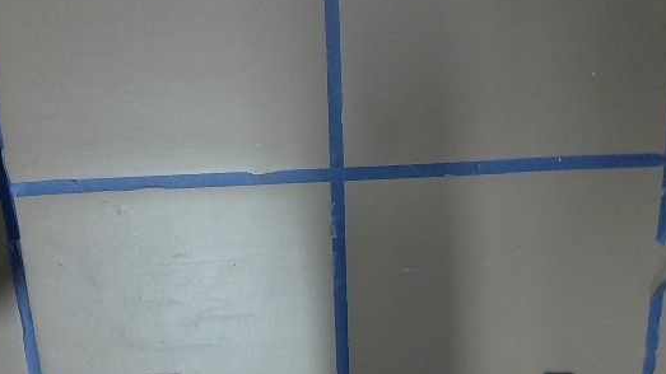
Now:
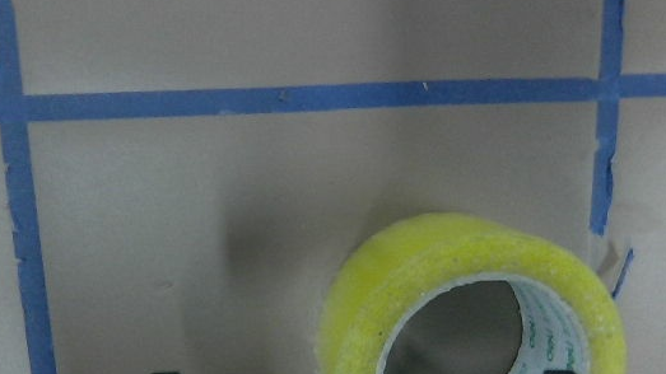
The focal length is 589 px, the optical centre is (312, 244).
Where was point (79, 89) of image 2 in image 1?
[372, 164]
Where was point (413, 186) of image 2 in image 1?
[549, 215]
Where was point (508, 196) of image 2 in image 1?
[606, 221]
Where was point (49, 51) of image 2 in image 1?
[358, 145]
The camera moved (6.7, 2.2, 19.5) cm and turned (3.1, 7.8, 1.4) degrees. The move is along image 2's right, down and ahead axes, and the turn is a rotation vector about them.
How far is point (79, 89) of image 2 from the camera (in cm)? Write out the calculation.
Same point in image 1: (372, 164)
Lens distortion: small
Without the rotation = (372, 164) rotated by (-3.1, -7.8, -1.4) degrees = (290, 196)
Disparity in x = 290 - 79 = 211 px
Pixels from centre = 290 - 312 = -22 px
Depth = (focal length * move right - pixels from centre * move ahead) / disparity = (589 * 6.7 - (-22) * 19.5) / 211 = (3946.3 - (-429)) / 211 = 4375.3 / 211 = 20.7 cm
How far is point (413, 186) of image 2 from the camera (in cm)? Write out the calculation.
Same point in image 1: (549, 215)
Lens distortion: small
Without the rotation = (549, 215) rotated by (-3.1, -7.8, -1.4) degrees = (460, 243)
Disparity in y = 243 - 186 = 57 px
Pixels from centre = 243 - 244 = -1 px
Depth = (focal length * move down - pixels from centre * move ahead) / disparity = (589 * 2.2 - (-1) * 19.5) / 57 = (1295.8 - (-19.5)) / 57 = 1315.3 / 57 = 23.1 cm
